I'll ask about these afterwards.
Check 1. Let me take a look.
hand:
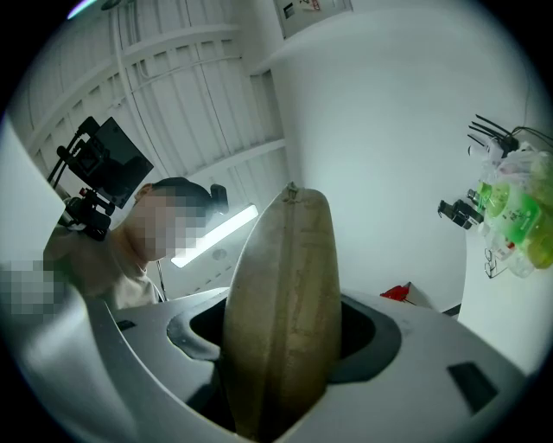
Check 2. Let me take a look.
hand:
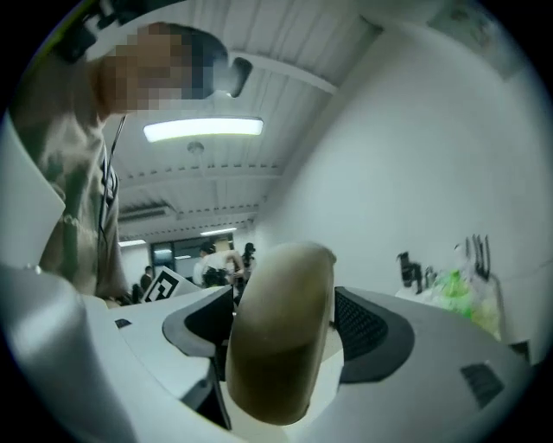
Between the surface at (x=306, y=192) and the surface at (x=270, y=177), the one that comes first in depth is the surface at (x=306, y=192).
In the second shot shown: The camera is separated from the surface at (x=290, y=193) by 8 ft.
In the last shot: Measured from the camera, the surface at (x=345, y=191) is 4 ft away.
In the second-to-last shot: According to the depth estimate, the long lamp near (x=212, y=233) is 5 ft from the camera.
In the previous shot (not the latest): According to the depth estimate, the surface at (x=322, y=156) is 4 ft from the camera.
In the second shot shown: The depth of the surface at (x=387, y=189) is 3 ft.
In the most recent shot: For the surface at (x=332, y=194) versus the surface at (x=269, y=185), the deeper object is the surface at (x=269, y=185).
